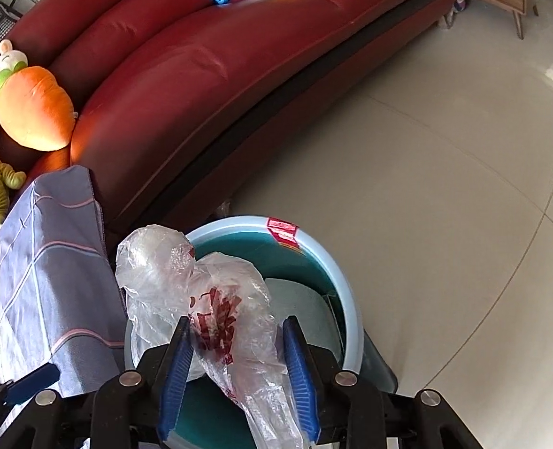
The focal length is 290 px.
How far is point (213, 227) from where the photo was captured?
0.28m

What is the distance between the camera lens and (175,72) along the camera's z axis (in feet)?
1.63

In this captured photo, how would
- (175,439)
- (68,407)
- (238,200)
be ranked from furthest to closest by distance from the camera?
(238,200) > (175,439) > (68,407)

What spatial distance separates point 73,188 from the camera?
0.44 m

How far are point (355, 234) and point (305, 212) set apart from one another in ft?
0.48

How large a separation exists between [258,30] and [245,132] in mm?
234

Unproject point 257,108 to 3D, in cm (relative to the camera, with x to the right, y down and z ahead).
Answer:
(-3.6, -25.0, 58.6)

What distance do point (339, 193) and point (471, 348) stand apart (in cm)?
50.2

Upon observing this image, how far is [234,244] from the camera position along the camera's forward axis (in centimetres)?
29.2

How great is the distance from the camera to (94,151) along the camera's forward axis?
49.8 cm

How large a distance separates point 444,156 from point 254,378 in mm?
795

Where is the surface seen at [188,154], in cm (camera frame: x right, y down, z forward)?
(-16.9, -14.2, 54.0)

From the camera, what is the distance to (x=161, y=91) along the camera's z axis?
19.45 inches

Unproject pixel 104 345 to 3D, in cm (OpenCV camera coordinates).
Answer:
(-17.8, 12.5, 24.3)

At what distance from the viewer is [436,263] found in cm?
58.2

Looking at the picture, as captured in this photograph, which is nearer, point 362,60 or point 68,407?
point 68,407

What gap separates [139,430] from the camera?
0.05m

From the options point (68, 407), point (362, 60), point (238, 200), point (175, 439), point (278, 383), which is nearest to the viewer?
point (68, 407)

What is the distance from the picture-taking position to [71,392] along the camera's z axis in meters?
0.18

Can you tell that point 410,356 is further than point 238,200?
No

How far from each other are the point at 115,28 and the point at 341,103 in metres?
0.81

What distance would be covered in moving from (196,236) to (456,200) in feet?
2.09

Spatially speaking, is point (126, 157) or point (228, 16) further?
point (228, 16)
